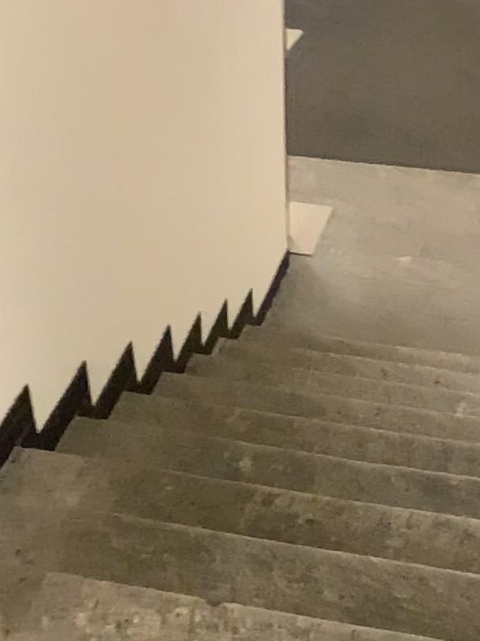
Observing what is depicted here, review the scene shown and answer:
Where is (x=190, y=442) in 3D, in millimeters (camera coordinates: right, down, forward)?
(-120, 297, 3061)

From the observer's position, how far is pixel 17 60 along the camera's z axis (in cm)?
263

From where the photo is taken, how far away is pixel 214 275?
435cm

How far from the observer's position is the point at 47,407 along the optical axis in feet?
9.86

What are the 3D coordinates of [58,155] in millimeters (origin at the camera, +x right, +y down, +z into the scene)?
(-402, -362, 2895)

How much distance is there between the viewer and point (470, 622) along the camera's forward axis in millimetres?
2129

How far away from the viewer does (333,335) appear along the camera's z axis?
450cm

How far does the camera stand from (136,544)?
2.35 m

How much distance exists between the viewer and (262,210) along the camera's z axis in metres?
5.02

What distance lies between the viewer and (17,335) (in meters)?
2.79

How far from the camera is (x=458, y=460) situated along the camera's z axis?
3.11 meters
